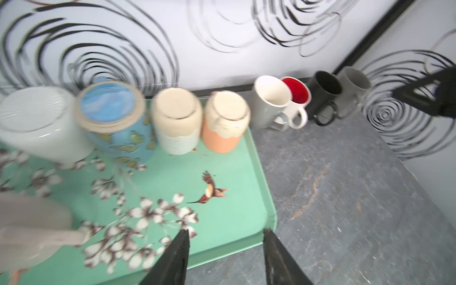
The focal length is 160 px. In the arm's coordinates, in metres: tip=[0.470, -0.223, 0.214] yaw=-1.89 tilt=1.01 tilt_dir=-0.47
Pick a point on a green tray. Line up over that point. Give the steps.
Green tray: pixel (234, 216)
Spot straight below the gripper: (199, 240)
Error right in the image ~ 0.063 m
Error up in the image ~ 0.036 m
Image right, in the arm's axes = (cos(yaw), sin(yaw)) = (cos(-1.89), sin(-1.89)) = (-0.314, -0.949)
Image up, in the arm's axes = (-sin(yaw), cos(yaw)) = (0.949, -0.314)
Move = error right * image right + error up * image up = 0.063 * (-0.314, -0.949) + 0.036 * (0.949, -0.314) = (0.014, -0.071) m
Goal = tip + move = (0.470, -0.223) + (0.014, -0.071) = (0.484, -0.294) m
Length of the move = sqrt(0.014**2 + (-0.071)**2) = 0.072 m
Lined up before moving (within 0.02 m)? 0.072 >= 0.02, so no
